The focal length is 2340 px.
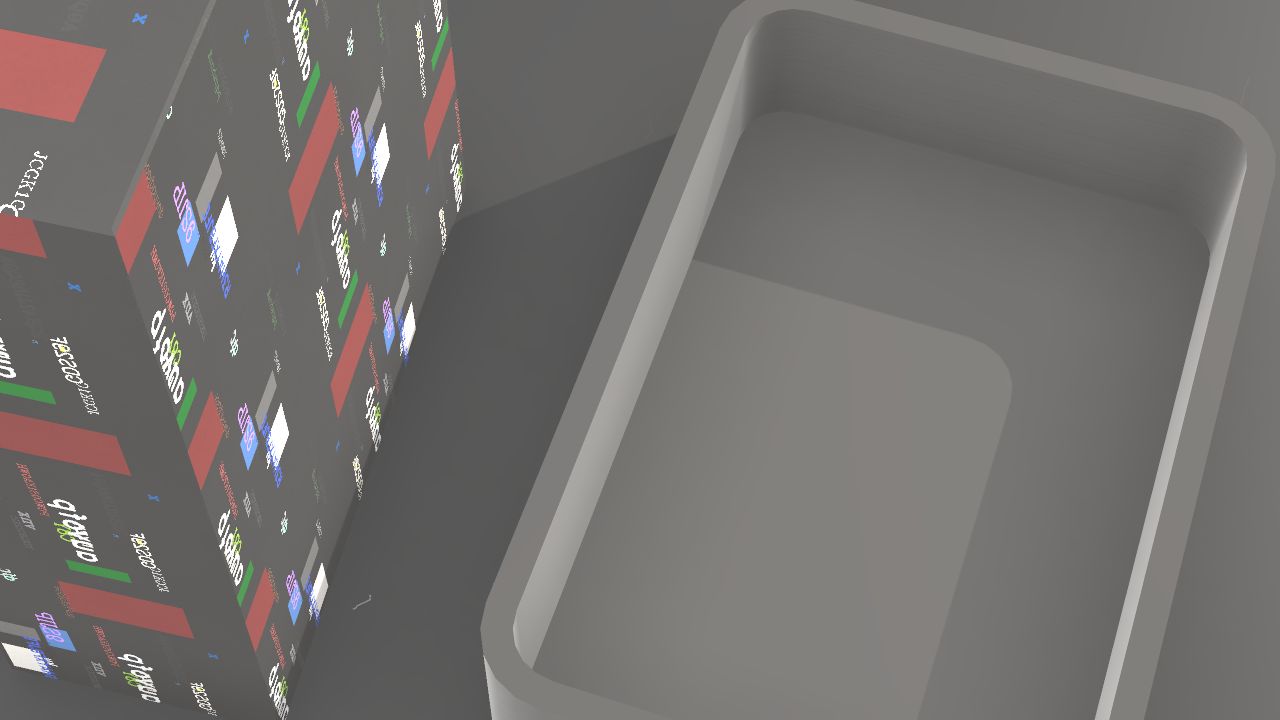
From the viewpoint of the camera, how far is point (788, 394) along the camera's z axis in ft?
1.96

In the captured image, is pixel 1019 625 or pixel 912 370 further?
pixel 912 370

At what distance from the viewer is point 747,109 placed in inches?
24.93

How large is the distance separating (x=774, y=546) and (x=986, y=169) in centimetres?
12.9

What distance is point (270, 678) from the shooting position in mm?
530

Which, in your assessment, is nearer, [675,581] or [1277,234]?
[675,581]

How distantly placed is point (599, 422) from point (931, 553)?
0.294 feet

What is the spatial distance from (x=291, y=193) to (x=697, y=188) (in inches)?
5.99

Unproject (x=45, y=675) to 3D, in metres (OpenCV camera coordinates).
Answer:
(-0.141, 0.075, 0.557)

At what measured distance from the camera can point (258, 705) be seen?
54.0 cm

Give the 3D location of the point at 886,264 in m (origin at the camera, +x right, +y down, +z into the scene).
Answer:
(0.065, -0.025, 0.617)

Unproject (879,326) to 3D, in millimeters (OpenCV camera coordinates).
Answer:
(62, -9, 607)

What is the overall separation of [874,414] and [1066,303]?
6.2cm

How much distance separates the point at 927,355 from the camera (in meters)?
0.60

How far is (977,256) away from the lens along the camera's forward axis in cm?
61.8

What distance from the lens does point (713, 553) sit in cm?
57.3

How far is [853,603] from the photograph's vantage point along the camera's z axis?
566 mm

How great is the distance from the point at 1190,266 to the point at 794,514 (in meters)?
0.13

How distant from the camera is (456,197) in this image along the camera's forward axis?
2.041 ft

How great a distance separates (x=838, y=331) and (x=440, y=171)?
0.11 m
